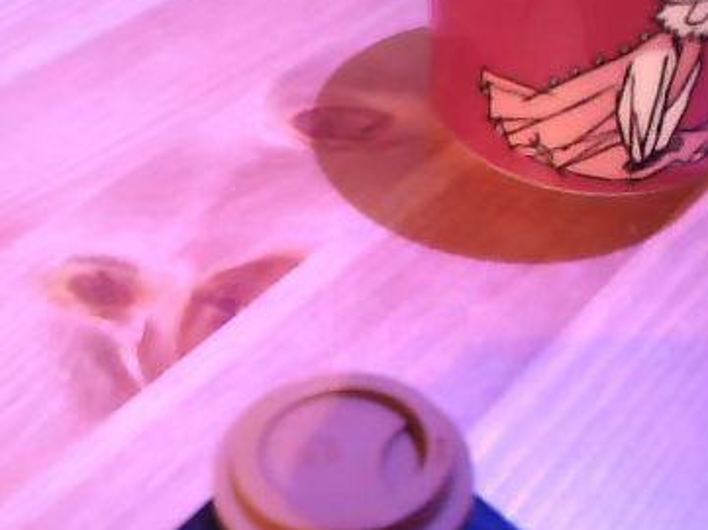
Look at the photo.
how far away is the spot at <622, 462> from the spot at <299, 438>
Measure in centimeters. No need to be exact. Estimated: 7 cm.
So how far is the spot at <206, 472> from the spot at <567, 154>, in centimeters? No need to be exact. My estimate is 9 cm.
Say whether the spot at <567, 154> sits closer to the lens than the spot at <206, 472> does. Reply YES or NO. NO.
